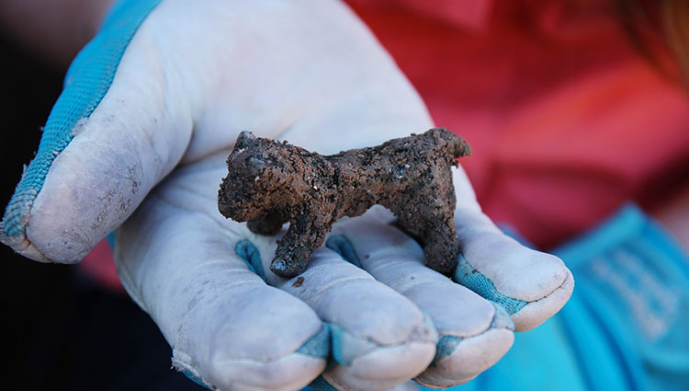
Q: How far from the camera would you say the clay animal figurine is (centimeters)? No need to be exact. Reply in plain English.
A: The clay animal figurine sits 19 centimeters from the camera.
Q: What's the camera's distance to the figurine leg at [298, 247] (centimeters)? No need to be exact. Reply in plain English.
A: The distance between the lens and the figurine leg at [298, 247] is 19 centimeters.
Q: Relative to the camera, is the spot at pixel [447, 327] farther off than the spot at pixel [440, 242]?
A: Nope
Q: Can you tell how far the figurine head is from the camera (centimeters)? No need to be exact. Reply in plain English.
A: The camera is separated from the figurine head by 18 centimeters.
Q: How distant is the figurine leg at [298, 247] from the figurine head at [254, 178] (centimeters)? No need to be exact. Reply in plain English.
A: Going straight from the figurine head at [254, 178] to the figurine leg at [298, 247] covers 2 centimeters.
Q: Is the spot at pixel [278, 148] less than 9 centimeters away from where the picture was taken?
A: Nope
